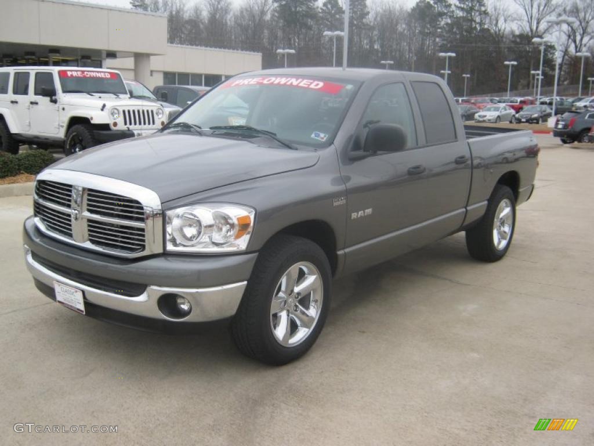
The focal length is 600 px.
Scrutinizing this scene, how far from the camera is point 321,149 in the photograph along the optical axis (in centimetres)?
398

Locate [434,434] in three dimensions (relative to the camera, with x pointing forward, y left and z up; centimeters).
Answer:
(304, -69, -106)

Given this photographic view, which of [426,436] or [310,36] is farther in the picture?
[310,36]

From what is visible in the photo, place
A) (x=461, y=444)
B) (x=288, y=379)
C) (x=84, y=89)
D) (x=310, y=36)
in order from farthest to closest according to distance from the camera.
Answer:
(x=310, y=36)
(x=84, y=89)
(x=288, y=379)
(x=461, y=444)

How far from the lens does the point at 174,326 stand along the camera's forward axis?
3.27 meters

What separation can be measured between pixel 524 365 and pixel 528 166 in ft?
10.9

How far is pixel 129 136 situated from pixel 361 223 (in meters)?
7.96

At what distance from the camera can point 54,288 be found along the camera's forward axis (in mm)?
3611

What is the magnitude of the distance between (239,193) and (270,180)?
25 cm

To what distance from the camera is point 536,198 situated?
33.5 feet

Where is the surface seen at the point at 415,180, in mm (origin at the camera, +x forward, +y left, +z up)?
(4641, -909, 328)

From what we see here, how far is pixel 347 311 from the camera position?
4730 millimetres

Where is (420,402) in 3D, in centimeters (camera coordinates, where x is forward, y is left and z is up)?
(334, -68, -99)

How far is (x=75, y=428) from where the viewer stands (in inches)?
119

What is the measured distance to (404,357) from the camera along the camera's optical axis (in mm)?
3896

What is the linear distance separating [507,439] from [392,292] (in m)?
2.28

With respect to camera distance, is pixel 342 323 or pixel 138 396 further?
pixel 342 323

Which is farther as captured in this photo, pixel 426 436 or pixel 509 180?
pixel 509 180

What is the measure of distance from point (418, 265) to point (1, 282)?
3861 millimetres

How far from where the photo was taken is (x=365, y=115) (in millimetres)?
4312

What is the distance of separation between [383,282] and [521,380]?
2.02 metres

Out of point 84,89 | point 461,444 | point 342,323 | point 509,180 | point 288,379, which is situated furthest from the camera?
point 84,89

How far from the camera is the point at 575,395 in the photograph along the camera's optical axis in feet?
11.4
